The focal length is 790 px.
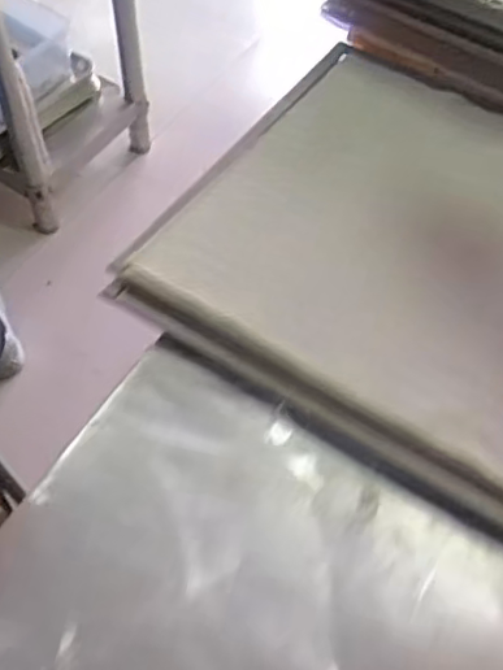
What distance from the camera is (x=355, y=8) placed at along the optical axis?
894mm

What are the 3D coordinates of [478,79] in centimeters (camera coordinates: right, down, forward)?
(25.1, -28.3, 86.8)

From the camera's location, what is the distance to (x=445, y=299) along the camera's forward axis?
2.151 ft

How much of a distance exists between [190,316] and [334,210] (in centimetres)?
17.3

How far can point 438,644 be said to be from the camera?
539mm

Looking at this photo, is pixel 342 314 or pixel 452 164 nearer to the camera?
pixel 342 314

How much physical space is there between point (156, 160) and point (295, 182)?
1195mm

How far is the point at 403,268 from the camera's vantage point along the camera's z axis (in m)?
0.680

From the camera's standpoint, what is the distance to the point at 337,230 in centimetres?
70.5

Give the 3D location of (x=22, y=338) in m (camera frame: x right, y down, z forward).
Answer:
(-0.444, 0.005, 1.526)

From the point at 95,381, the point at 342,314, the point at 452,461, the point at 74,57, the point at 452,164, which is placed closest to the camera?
the point at 452,461

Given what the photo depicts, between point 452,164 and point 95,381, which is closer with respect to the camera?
point 452,164

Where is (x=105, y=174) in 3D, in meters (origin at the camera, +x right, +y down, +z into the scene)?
(-0.336, -0.371, 1.801)

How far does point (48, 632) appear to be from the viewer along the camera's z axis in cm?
52.1

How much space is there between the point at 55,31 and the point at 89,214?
42.4 cm

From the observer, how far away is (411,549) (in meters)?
0.575

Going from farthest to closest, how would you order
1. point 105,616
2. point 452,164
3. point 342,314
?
point 452,164, point 342,314, point 105,616

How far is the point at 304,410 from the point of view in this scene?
0.609 m

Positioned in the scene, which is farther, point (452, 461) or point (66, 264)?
point (66, 264)

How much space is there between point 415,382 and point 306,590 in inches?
6.83

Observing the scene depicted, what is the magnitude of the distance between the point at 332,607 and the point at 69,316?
1171 millimetres

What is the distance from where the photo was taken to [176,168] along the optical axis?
1.895 metres

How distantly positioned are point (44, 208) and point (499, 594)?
4.371 feet
